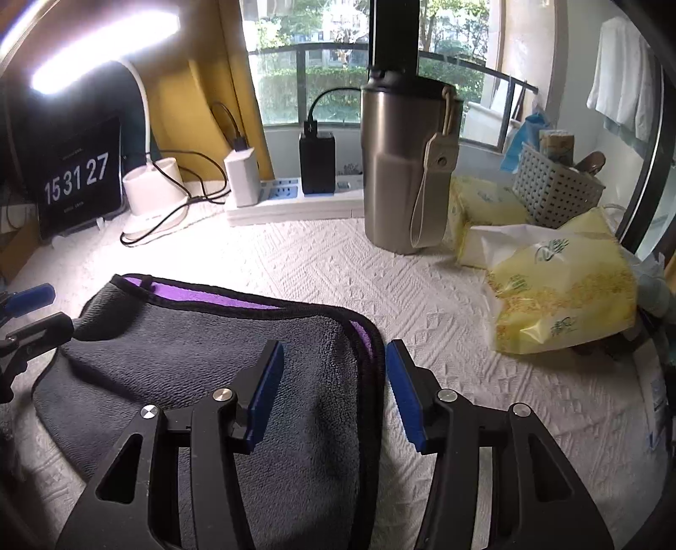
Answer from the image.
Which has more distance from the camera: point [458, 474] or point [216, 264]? point [216, 264]
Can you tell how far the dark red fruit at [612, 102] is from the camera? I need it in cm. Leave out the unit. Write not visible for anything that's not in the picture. not visible
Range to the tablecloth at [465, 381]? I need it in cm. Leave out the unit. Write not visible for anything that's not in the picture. 15.2
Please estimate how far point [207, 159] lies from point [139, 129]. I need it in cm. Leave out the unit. 17.0
